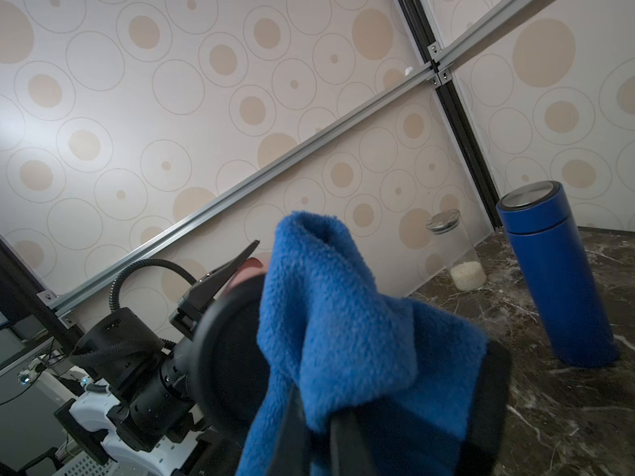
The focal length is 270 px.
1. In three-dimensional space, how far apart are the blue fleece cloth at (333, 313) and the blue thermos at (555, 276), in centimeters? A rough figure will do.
approximately 35cm
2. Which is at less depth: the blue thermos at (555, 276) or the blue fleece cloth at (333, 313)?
the blue fleece cloth
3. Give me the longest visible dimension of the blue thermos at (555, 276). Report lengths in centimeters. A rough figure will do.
approximately 23cm
